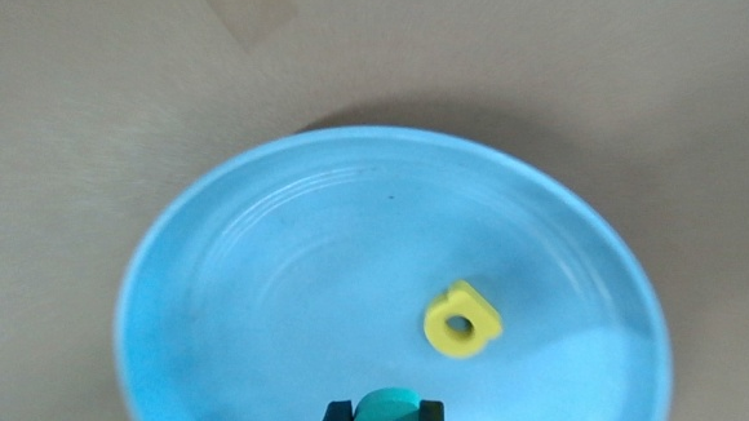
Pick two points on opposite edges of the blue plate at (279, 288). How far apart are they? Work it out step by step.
Physical span ≈ 18.3 cm
Opposite edges: (120, 297), (663, 323)
Apparent span = √((663 - 120)² + (323 - 297)²) = 544 px
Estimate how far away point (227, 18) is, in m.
0.159
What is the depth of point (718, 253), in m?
0.176
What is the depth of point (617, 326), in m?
0.174
